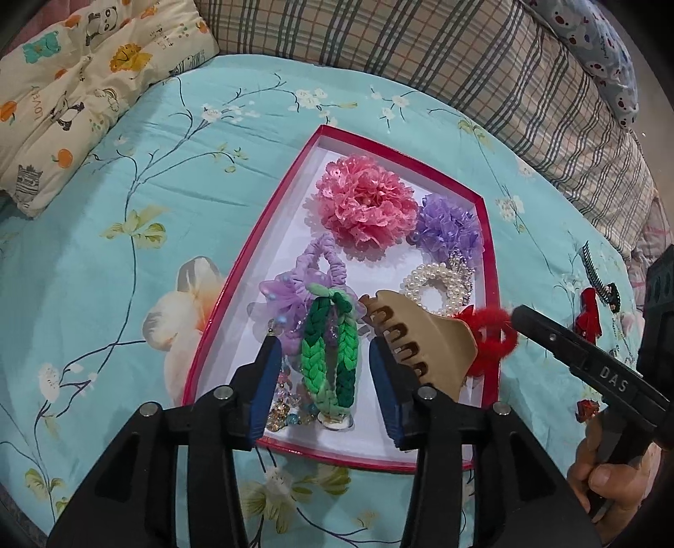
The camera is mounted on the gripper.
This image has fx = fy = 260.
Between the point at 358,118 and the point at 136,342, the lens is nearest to the point at 136,342.
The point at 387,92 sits 0.317 m from the camera.
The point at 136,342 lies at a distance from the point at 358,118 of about 0.342 m.
